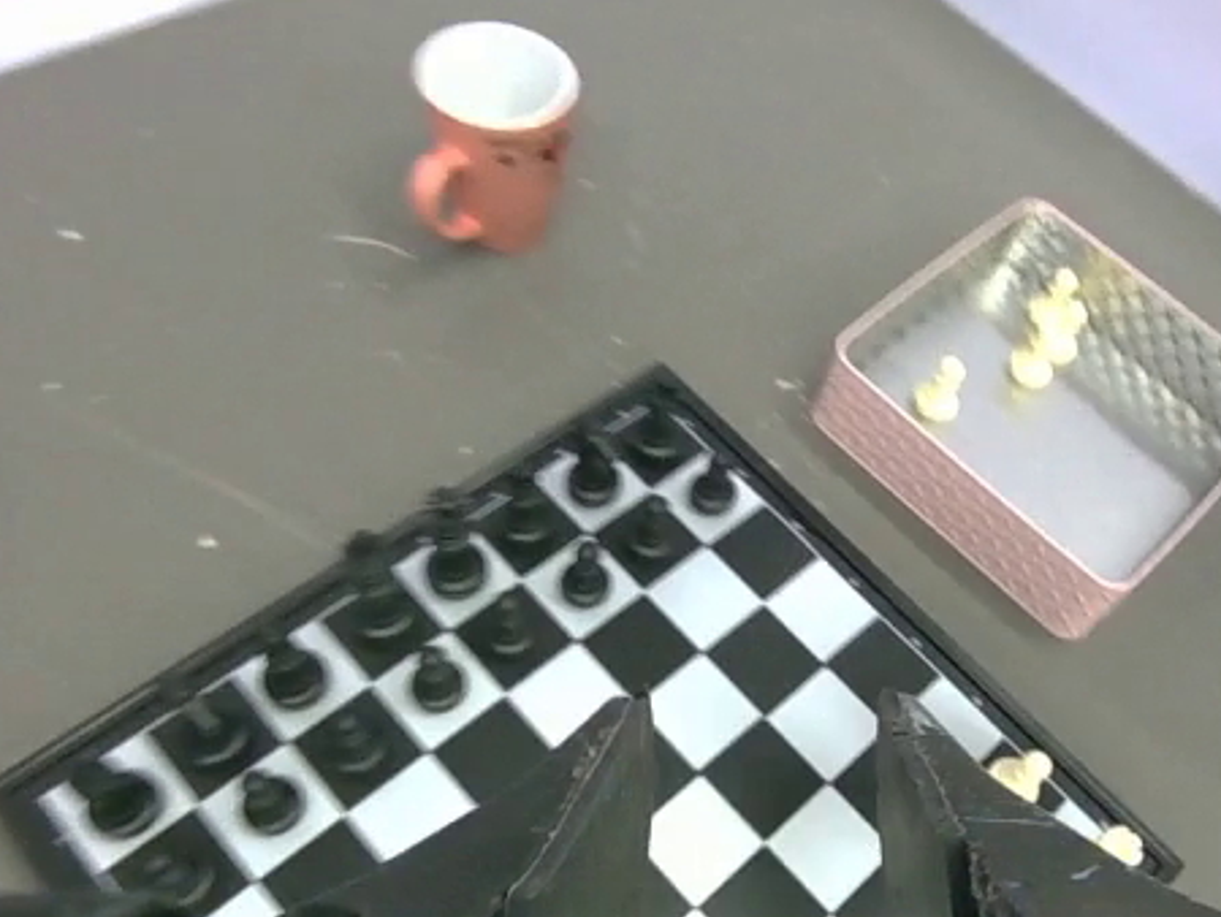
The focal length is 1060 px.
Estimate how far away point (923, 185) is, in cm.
62.1
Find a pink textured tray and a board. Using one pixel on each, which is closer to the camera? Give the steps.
Pink textured tray: pixel (1062, 486), depth ~ 52.8 cm
Board: pixel (755, 630), depth ~ 43.9 cm
Compare the depths: 43.9 < 52.8
Closer to the camera: board
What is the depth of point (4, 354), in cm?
46.1
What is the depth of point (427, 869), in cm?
8.7
